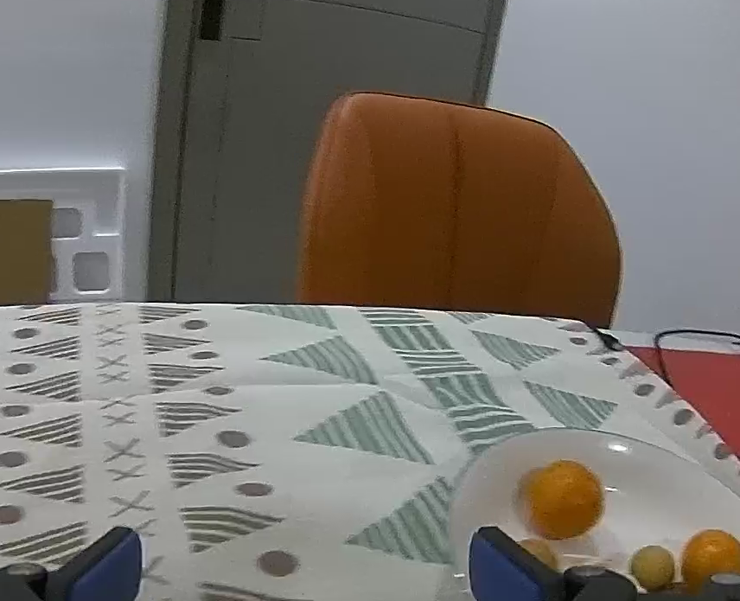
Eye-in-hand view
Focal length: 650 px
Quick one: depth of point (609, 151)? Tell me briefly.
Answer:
It's roughly 1306 mm from the lens.
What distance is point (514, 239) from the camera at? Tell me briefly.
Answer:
I'd say 862 mm.
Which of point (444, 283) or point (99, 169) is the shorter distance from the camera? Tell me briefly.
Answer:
Looks like point (444, 283).
